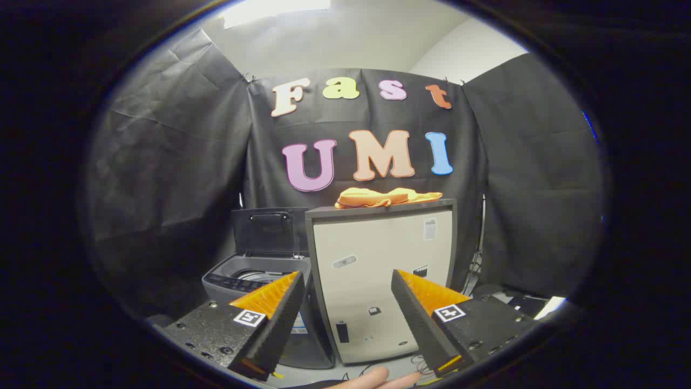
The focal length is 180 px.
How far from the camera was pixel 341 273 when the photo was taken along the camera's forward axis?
39.3 cm

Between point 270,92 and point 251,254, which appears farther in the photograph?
point 270,92

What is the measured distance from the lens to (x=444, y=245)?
16.25 inches

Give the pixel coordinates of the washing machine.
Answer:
(253, 278)

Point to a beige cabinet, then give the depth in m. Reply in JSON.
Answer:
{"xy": [378, 270], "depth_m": 0.400}

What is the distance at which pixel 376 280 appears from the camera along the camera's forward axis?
15.83 inches

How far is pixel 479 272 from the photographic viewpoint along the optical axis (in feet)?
3.623

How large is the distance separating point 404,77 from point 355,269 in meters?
1.352

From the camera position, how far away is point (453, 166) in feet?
3.126

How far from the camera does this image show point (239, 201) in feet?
2.729

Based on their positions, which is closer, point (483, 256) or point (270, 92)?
point (270, 92)

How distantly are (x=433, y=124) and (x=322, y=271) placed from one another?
3.610 ft

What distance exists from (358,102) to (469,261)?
1.485 m

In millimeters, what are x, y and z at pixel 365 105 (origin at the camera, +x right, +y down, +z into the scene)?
(88, -656, 903)

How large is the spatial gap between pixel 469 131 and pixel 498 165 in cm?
33.2

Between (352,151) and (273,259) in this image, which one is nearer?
(273,259)

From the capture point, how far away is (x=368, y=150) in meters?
0.910

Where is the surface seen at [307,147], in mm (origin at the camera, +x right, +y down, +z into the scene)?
(-229, -337, 898)

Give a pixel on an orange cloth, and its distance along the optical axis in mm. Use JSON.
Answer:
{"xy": [386, 197], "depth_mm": 389}

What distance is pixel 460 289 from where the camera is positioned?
1.076 m
